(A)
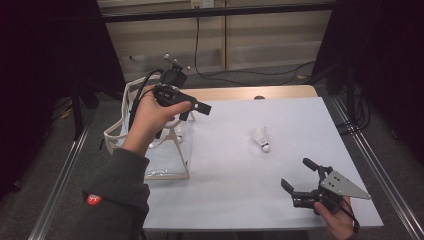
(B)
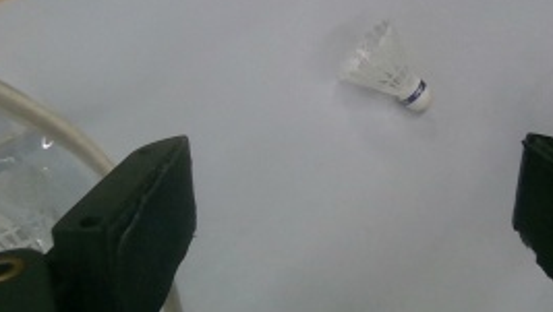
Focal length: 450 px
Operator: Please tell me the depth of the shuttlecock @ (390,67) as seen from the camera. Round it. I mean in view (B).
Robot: 14in
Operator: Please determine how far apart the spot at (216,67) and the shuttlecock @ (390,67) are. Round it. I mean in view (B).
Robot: 6in
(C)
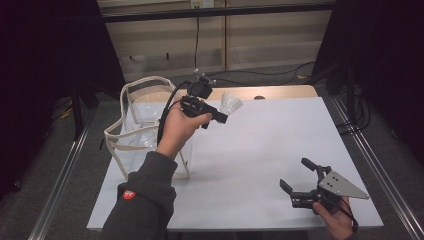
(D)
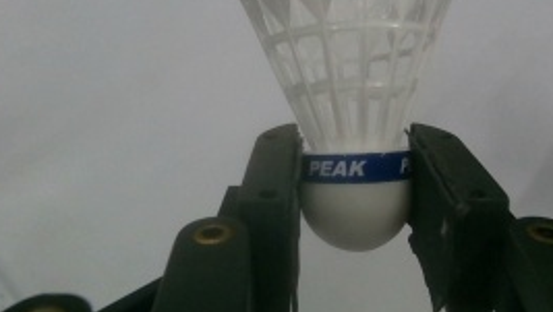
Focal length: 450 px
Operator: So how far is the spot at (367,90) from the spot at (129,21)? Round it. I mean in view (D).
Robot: 11in
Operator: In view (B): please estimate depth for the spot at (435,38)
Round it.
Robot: 17in
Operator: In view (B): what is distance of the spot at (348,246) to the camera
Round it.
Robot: 14in
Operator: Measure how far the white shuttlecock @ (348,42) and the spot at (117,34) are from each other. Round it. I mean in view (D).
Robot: 11in
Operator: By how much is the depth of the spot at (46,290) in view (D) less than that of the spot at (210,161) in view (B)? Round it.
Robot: 3in
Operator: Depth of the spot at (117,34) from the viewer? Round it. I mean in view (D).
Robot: 12in
